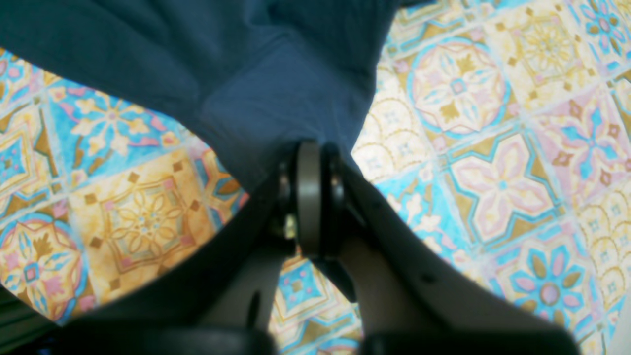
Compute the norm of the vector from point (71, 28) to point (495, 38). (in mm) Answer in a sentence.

The estimated distance from point (495, 38) to point (71, 28) is 334 mm.

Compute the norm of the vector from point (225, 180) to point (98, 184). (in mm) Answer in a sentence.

The estimated distance from point (98, 184) to point (225, 180) is 94 mm.

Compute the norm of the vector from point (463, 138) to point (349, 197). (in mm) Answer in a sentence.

The estimated distance from point (349, 197) to point (463, 138) is 175 mm.

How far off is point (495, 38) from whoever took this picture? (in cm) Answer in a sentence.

Seen from the camera, point (495, 38) lies at a depth of 23.2 cm.

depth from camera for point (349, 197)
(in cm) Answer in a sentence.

Point (349, 197) sits 8.8 cm from the camera.

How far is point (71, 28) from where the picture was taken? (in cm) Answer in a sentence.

The depth of point (71, 28) is 19.1 cm.

